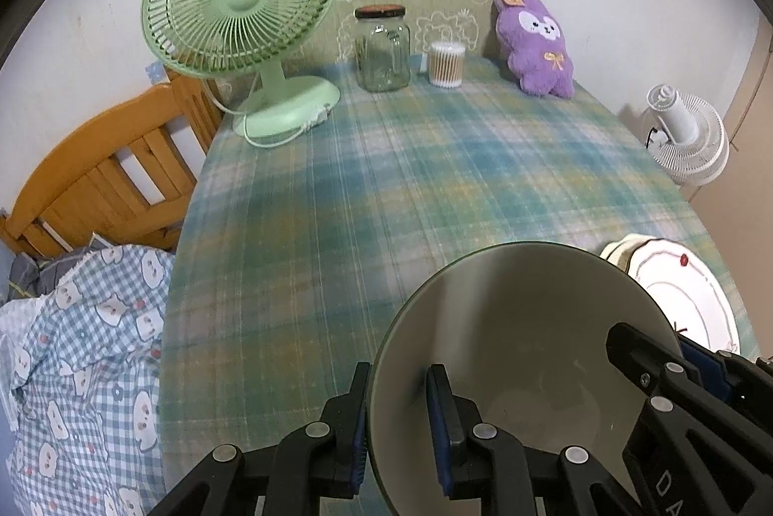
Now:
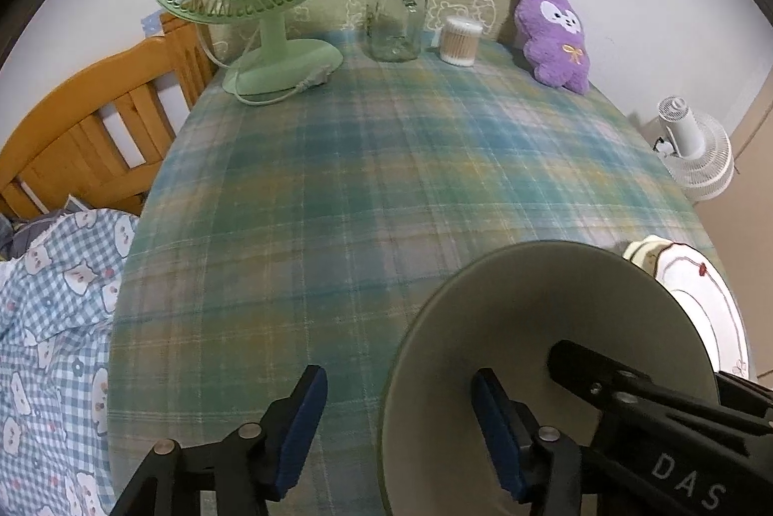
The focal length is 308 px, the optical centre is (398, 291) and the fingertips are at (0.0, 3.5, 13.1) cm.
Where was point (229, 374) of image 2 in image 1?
[268, 384]
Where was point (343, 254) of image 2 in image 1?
[354, 279]
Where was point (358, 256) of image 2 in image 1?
[366, 280]
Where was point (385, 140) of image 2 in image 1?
[383, 173]
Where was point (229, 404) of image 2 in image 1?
[269, 407]
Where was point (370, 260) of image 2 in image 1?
[377, 283]
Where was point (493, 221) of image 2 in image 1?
[481, 238]
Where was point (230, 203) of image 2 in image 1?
[256, 241]
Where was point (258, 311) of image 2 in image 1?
[289, 332]
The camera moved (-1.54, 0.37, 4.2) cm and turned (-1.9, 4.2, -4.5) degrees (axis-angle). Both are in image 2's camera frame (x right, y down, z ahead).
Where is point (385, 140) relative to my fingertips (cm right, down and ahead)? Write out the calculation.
Same point in image 1: (383, 173)
Lens distortion: too large to triangulate
Estimated depth: about 25.7 cm
Right of the camera: about -1.2 cm
Down from the camera: about -13.8 cm
Offset = (right, down, depth) - fingertips = (-1.2, -13.8, 25.7) - (0.0, 3.5, 13.1) = (-1.2, -17.3, 12.6) cm
Between the fingers? no
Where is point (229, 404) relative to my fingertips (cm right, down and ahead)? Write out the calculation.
Same point in image 1: (269, 407)
Lens distortion: too large to triangulate
Estimated depth: about 15.2 cm
Right of the camera: about -9.9 cm
Down from the camera: about 6.6 cm
Offset = (right, down, depth) - fingertips = (-9.9, 6.6, 15.2) - (0.0, 3.5, 13.1) = (-9.9, 3.1, 2.1) cm
Between the fingers? no
